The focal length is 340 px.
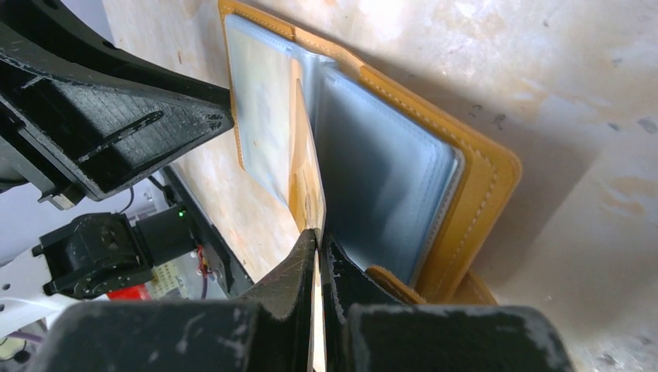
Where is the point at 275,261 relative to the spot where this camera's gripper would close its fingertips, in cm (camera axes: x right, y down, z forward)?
(-3.9, 3.7, 11.4)

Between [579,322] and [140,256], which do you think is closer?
[579,322]

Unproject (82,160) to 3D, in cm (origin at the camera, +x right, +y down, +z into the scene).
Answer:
(-12.7, -1.4, 17.1)

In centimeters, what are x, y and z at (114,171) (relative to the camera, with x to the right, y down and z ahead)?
(-11.9, -0.9, 18.4)

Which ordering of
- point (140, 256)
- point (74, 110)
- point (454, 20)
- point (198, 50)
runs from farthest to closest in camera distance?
1. point (140, 256)
2. point (198, 50)
3. point (74, 110)
4. point (454, 20)

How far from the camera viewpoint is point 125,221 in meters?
0.393

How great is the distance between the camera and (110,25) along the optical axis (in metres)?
0.456

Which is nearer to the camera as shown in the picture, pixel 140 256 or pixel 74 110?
pixel 74 110

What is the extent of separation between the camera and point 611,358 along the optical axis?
8.4 cm

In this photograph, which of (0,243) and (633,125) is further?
(0,243)

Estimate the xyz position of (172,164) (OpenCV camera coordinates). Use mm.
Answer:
(-214, -32, 458)

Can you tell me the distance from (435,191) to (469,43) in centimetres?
3.9

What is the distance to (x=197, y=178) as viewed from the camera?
0.371 metres

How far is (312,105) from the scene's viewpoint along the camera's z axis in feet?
0.420

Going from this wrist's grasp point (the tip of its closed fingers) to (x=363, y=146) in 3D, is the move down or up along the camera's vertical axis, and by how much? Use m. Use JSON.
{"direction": "up", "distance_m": 0.034}

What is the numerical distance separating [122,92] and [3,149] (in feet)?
0.213

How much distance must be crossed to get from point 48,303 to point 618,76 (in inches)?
17.80

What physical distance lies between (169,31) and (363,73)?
226 mm

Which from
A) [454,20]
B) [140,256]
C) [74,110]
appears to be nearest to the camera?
[454,20]

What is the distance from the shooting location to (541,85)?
0.245 feet

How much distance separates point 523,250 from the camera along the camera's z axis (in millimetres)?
93

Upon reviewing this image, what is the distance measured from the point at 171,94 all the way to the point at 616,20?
6.74 inches

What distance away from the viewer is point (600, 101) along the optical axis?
0.067 meters

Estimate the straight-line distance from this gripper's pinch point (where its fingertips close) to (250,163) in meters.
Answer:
0.073

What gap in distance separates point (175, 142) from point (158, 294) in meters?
0.841

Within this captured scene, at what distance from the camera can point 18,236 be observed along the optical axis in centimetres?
59.1

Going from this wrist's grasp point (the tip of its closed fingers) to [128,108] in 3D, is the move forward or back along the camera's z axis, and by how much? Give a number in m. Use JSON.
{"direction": "forward", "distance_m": 0.019}
